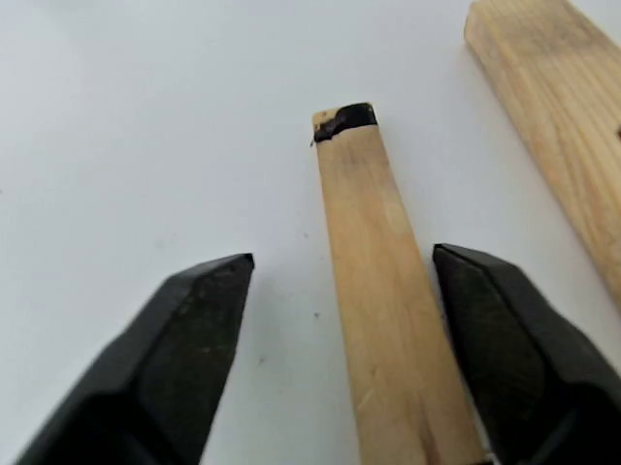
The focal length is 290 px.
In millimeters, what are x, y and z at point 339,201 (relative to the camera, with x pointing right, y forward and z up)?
(5, 102, 16)

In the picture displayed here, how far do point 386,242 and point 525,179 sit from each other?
0.06m

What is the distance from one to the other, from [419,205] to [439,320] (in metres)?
0.05

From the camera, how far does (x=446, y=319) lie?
0.09 meters

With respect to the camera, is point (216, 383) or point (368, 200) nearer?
point (216, 383)

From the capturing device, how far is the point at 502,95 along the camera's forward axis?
12.7 centimetres

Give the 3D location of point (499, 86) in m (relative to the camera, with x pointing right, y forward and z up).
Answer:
(0.076, 0.128, 0.070)

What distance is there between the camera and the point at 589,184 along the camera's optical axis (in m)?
0.09

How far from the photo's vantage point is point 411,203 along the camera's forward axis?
0.11 metres

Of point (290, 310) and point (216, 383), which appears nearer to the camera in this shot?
point (216, 383)

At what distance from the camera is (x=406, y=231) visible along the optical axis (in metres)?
0.09

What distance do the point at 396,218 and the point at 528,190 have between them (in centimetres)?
5.3

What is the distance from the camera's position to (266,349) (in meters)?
0.09

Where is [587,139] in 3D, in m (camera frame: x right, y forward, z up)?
(0.084, 0.094, 0.035)

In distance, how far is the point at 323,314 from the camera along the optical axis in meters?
0.10

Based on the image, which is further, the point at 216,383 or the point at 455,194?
the point at 455,194

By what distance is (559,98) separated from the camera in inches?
4.06

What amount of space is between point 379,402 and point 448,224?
6.5 centimetres

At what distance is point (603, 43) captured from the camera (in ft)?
0.37

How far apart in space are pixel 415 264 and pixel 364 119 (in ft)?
0.21

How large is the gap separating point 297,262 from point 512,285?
2.59 inches
